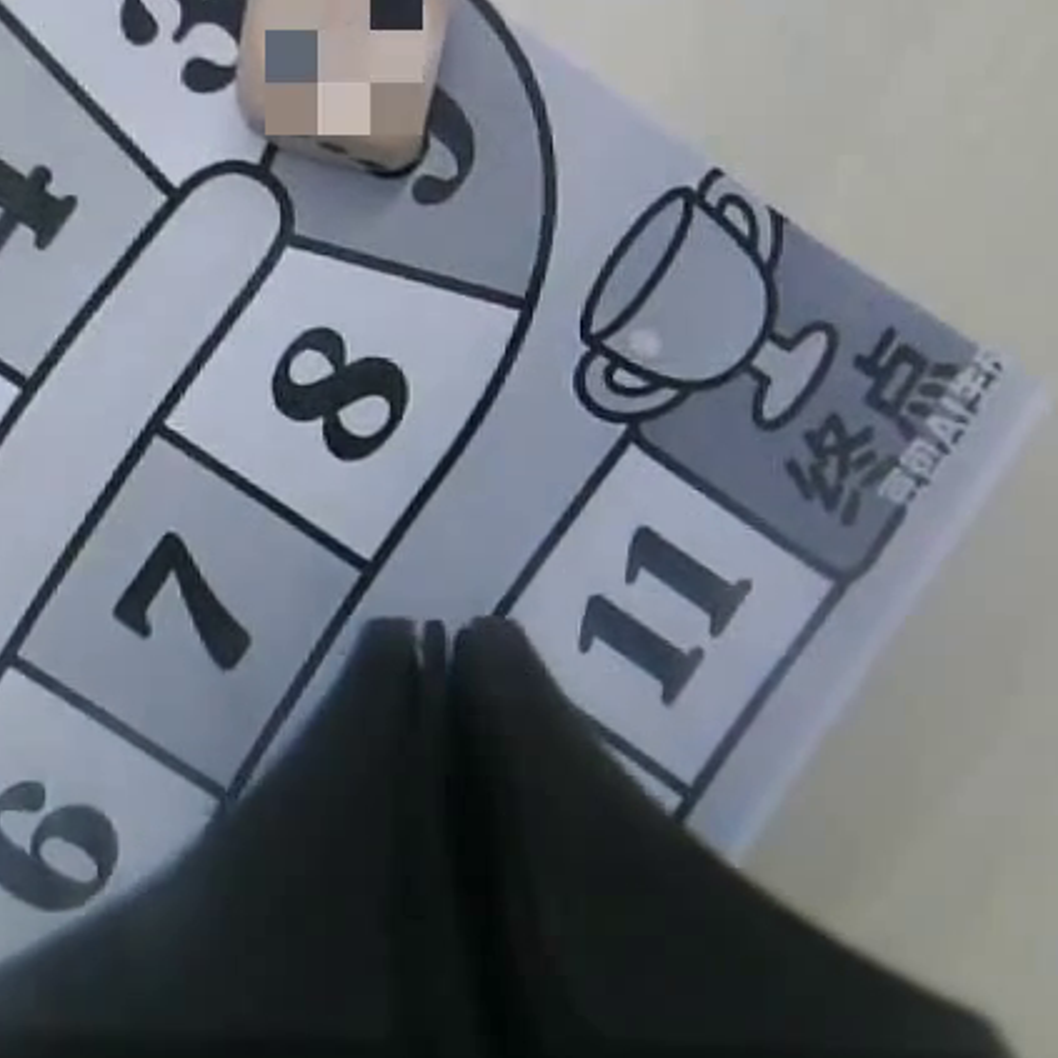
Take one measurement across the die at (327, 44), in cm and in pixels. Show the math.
True span ~ 3.0 cm
Endpoints: (241, 29), (437, 65)
Span in pixels = sqrt((437 - 241)**2 + (65 - 29)**2) = 199 px
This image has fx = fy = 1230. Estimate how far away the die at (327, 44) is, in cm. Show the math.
Distance = focal length * true span / span in pixels = 1230 * 3.0 / 199 = 18.5 cm
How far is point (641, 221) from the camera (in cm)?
21.5
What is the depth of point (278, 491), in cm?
21.2
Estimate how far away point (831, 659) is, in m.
0.217
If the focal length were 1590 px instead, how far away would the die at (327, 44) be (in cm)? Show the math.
Distance = focal length * true span / span in pixels = 1590 * 3.0 / 199 = 24.0 cm
